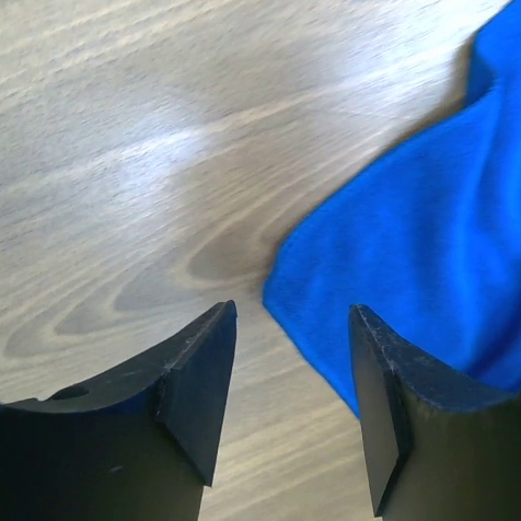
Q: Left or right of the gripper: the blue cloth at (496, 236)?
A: From what I can see, right.
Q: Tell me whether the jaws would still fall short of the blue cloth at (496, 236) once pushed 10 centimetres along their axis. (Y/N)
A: N.
